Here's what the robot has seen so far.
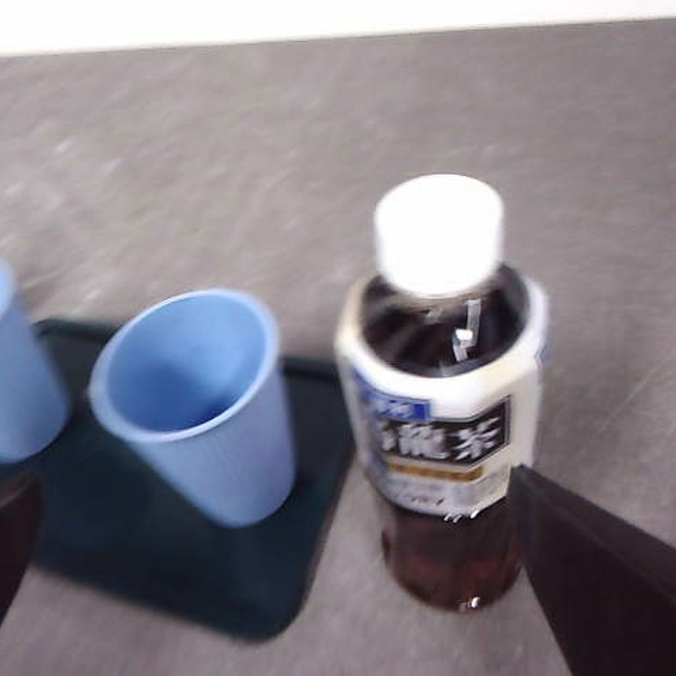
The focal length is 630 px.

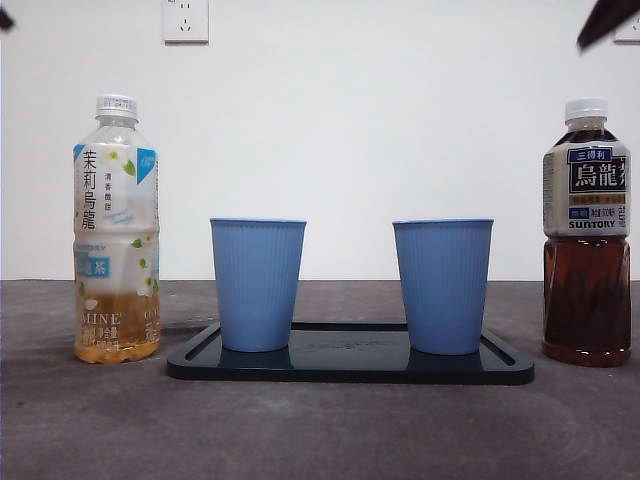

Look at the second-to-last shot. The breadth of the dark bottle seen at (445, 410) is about 6.1 centimetres.
